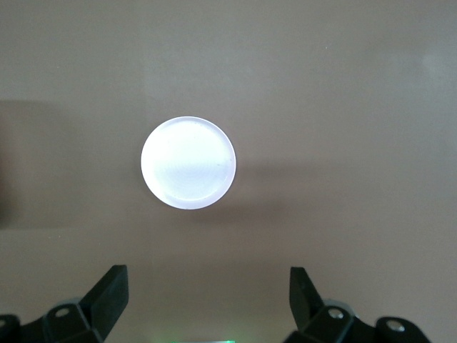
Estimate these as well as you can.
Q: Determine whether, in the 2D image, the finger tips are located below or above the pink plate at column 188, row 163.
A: In the 2D image, the finger tips are below the pink plate at column 188, row 163.
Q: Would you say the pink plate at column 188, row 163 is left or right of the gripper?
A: Should be left.
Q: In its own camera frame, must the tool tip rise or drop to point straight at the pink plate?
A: Shift up, then it points at the pink plate.
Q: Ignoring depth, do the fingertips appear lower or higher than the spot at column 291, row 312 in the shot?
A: The fingertips are higher in the shot.
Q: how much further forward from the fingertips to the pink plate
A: Approximately 40.1 cm.
